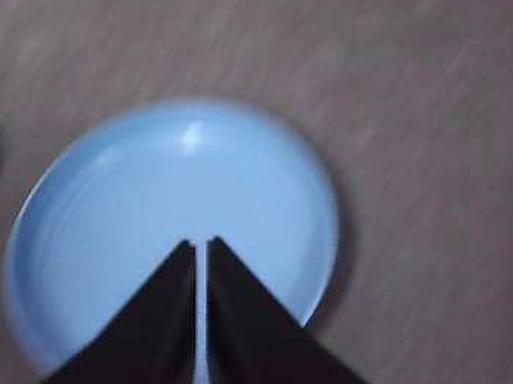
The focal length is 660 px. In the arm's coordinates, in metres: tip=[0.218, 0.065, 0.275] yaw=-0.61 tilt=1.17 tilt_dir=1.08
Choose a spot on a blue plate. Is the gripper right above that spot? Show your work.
Blue plate: pixel (173, 225)
Going straight down, the gripper lands: below the image
Error right in the image ≈ -0.078 m
Error up in the image ≈ 0.176 m
Image right, in the arm's axes = (cos(yaw), sin(yaw)) = (cos(-0.61), sin(-0.61)) = (0.820, -0.573)
Image up, in the arm's axes = (-sin(yaw), cos(yaw)) = (0.573, 0.820)
Move = error right · image right + error up · image up = -0.078 · (0.820, -0.573) + 0.176 · (0.573, 0.820) = (0.037, 0.189) m
Target = tip + move = (0.218, 0.065) + (0.037, 0.189) = (0.255, 0.254) m
Length of the move = √(0.037² + 0.189²) = 0.193 m
Lined up (within 0.02 m)? 0.193 ≥ 0.02, so no
